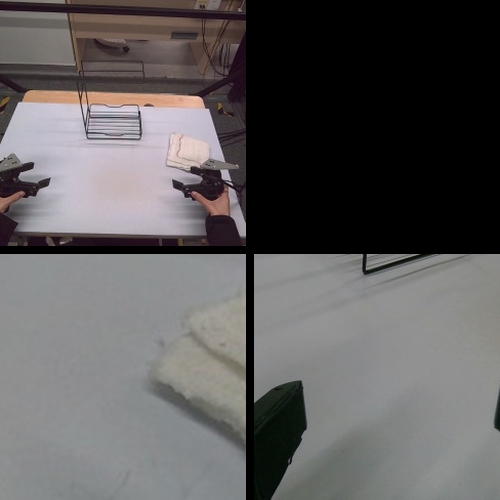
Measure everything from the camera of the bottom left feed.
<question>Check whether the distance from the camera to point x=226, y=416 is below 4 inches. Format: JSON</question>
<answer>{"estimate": false}</answer>
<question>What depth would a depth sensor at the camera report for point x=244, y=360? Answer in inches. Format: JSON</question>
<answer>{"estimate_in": 7.0}</answer>
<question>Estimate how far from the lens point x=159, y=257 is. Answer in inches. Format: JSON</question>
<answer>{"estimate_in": 8.9}</answer>
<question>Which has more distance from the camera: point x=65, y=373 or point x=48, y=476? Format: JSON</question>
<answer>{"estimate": "point x=65, y=373"}</answer>
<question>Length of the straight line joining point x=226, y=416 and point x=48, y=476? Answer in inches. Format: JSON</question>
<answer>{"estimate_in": 2.4}</answer>
